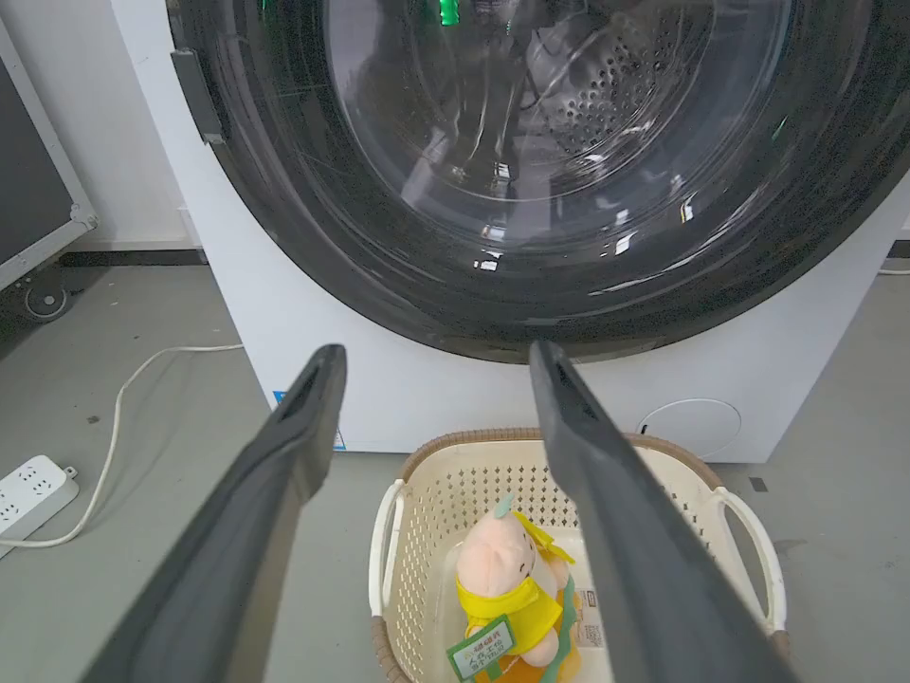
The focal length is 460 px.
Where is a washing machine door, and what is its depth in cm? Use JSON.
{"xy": [301, 209], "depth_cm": 36.1}
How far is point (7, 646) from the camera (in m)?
0.480
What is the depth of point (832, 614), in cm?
44.4
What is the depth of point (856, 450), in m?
0.588
